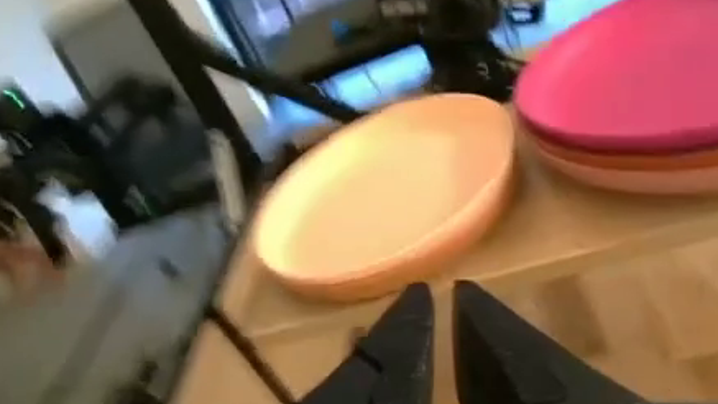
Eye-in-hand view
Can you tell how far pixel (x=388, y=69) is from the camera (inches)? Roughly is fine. The camera is separated from pixel (x=388, y=69) by 42in.
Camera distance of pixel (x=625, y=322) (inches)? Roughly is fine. Pixel (x=625, y=322) lies at roughly 15in from the camera.
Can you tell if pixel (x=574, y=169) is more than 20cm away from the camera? yes
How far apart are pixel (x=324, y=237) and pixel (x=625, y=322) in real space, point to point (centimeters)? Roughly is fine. The direct distance between pixel (x=324, y=237) and pixel (x=625, y=322) works out to 24cm.
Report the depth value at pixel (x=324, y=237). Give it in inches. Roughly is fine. Pixel (x=324, y=237) has a depth from the camera of 15in.
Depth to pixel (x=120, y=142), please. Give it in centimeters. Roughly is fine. Pixel (x=120, y=142) appears at a camera distance of 92cm.
